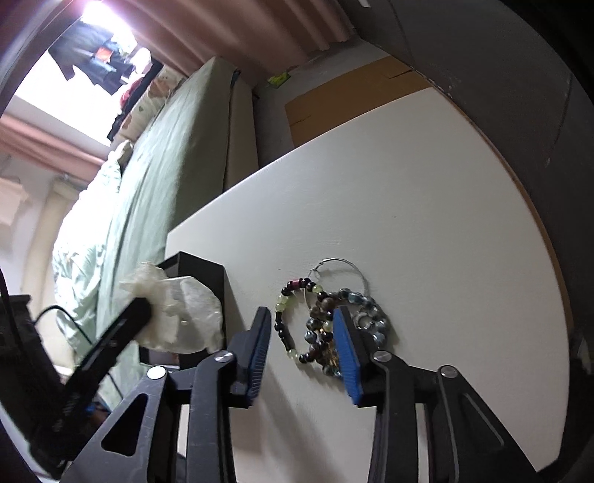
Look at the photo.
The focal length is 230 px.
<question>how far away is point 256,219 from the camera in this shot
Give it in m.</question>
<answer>0.236 m</answer>
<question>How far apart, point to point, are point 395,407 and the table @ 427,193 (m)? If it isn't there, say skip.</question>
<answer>0.147 m</answer>
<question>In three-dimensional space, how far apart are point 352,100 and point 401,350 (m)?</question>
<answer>1.031 m</answer>
